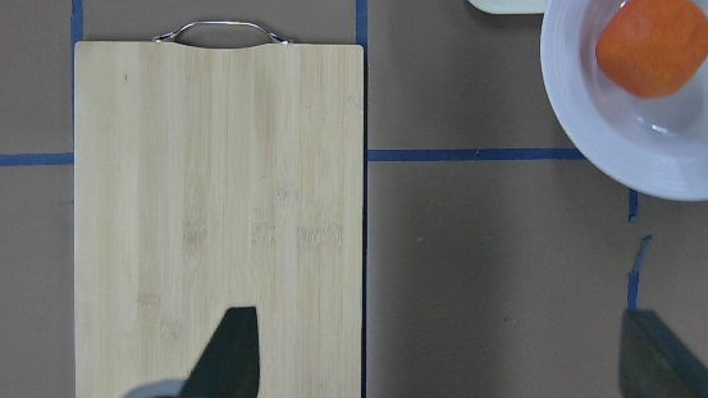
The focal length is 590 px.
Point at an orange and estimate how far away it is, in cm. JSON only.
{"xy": [654, 42], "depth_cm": 43.9}
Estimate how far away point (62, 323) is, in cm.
50.7
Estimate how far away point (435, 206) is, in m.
0.515
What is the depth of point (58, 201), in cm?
50.4
